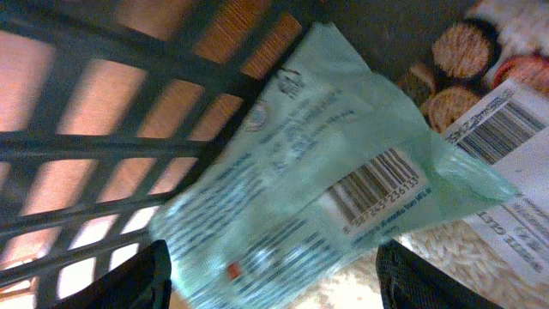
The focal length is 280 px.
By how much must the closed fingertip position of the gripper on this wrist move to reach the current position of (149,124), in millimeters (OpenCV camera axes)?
(-43, -45, 1)

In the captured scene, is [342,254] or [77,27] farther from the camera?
[342,254]

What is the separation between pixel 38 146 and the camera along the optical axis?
0.08 meters

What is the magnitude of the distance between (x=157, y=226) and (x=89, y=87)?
62 mm

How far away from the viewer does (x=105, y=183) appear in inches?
4.11

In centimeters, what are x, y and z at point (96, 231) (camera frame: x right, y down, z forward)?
(-8.0, 3.4, 12.3)

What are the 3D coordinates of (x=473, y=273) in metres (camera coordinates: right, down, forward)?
(0.062, 0.037, 0.087)

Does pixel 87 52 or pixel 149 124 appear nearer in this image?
pixel 87 52

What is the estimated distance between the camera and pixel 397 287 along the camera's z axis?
80 millimetres

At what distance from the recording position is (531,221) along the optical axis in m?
0.08

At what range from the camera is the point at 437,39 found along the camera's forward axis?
0.09 meters

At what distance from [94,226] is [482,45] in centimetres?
15.7

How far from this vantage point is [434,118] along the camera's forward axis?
0.09m

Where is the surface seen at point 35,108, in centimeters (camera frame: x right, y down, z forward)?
(-6.0, -1.2, 6.9)

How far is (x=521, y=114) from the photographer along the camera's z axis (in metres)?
0.08

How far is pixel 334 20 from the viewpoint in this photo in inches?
3.92

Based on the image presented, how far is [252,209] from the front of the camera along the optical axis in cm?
9.3

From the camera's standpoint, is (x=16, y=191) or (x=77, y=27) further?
(x=16, y=191)

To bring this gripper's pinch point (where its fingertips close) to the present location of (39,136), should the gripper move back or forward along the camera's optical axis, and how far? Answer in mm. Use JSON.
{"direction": "back", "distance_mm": 20}

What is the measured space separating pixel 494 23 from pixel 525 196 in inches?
1.97

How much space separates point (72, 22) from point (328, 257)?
88 millimetres

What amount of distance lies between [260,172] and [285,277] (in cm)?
3.4

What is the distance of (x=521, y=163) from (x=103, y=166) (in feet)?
0.43

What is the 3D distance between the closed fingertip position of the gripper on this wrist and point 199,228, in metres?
0.03

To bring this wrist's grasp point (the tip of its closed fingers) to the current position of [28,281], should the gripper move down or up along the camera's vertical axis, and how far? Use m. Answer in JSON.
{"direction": "down", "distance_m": 0.019}
